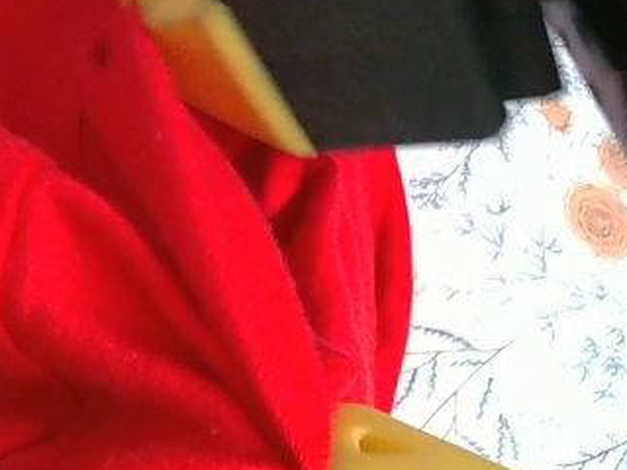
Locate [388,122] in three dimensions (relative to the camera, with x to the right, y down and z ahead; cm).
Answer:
(1.3, -1.9, 12.9)

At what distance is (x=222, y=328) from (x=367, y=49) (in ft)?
0.19

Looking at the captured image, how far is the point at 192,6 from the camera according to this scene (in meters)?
0.12

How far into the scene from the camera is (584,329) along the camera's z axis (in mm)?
305

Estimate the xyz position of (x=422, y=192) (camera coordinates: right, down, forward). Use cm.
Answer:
(4.3, -1.7, 30.3)

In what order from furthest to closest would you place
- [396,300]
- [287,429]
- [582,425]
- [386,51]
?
[582,425] > [396,300] > [386,51] > [287,429]

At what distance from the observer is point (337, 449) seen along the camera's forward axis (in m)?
0.08

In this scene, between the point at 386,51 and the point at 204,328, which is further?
the point at 386,51

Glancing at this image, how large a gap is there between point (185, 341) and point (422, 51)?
2.43 inches

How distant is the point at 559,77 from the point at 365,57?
0.120 feet

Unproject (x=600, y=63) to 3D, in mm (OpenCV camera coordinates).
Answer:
(45, -27, 118)

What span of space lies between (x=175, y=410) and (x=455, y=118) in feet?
0.24

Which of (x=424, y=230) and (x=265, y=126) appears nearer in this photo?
(x=265, y=126)

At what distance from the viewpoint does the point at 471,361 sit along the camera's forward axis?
27.8 cm

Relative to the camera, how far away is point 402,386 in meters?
0.26

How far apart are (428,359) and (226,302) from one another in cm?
20.0

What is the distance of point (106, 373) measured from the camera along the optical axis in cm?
8.4

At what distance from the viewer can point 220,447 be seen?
0.255ft

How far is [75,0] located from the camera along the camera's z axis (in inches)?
9.84

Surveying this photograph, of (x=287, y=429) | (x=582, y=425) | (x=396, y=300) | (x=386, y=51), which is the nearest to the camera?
(x=287, y=429)

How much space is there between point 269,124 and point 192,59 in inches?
0.65

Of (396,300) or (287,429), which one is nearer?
(287,429)

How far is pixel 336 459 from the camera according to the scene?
79 mm
